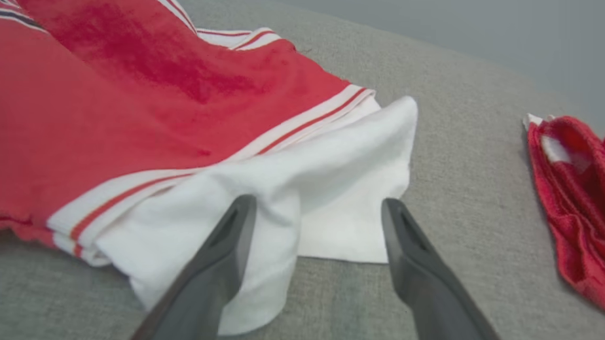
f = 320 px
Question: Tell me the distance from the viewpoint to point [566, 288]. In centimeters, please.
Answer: About 14.1 cm.

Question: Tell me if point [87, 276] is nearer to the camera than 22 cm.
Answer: Yes.

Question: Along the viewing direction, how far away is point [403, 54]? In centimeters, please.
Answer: About 27.9 cm.

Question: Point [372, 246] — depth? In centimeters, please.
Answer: About 13.6 cm.

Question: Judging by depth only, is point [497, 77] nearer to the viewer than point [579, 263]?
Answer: No.

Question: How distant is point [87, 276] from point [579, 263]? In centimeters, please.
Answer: About 21.0 cm.

